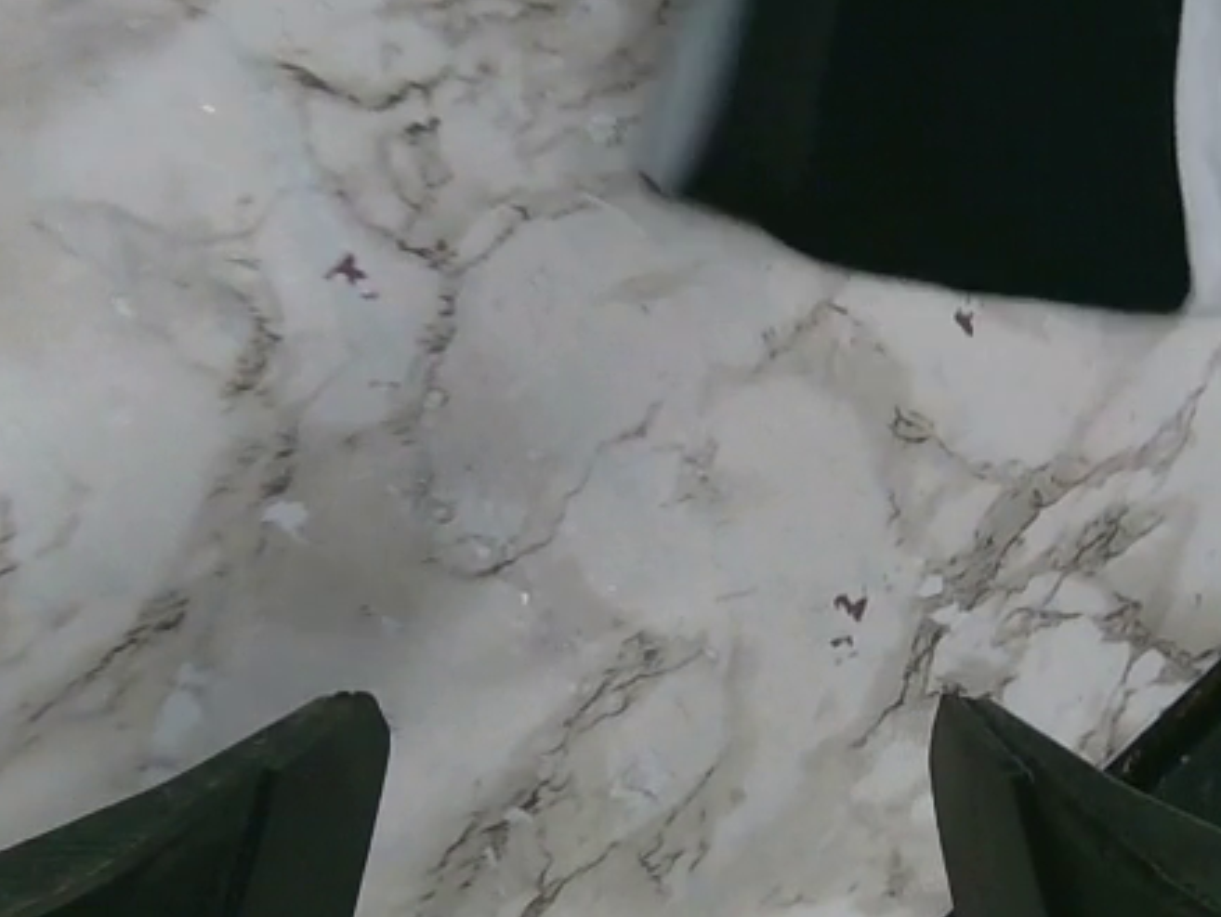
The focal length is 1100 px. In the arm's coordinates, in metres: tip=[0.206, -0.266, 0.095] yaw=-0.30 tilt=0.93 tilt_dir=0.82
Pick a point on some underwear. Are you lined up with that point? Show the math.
Underwear: pixel (957, 96)
Where the gripper would land if it went straight down: (461, 655)
Error right in the image ≈ 0.116 m
Error up in the image ≈ 0.126 m
Image right, in the arm's axes = (cos(yaw), sin(yaw)) = (cos(-0.30), sin(-0.30)) = (0.955, -0.296)
Image up, in the arm's axes = (-sin(yaw), cos(yaw)) = (0.296, 0.955)
Move = error right · image right + error up · image up = 0.116 · (0.955, -0.296) + 0.126 · (0.296, 0.955) = (0.148, 0.086) m
Target = tip + move = (0.206, -0.266) + (0.148, 0.086) = (0.354, -0.180) m
Distance to move = √(0.148² + 0.086²) = 0.171 m
Lined up (within 0.02 m)? 0.171 ≥ 0.02, so no
